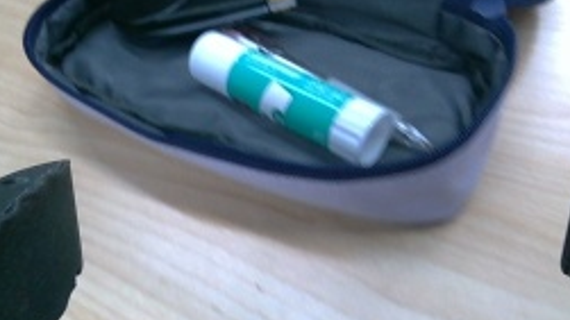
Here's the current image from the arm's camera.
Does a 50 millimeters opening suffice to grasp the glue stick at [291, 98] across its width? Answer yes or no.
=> yes
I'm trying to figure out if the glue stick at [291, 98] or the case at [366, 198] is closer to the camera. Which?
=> I'd say the case.
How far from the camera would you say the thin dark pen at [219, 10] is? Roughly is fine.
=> That's 11 inches.
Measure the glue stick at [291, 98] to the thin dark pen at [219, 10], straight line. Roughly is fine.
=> Just about 4 inches.
